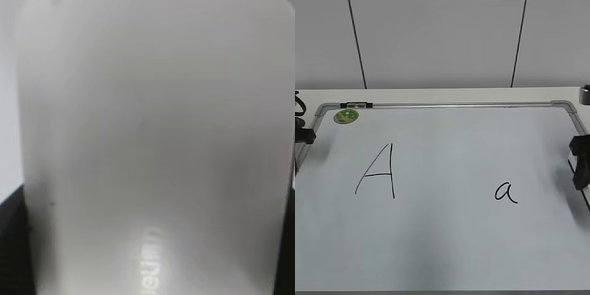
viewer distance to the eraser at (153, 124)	3.5 in
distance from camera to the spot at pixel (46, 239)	4.0 in
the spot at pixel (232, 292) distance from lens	4.1 in
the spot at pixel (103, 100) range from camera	3.5 in
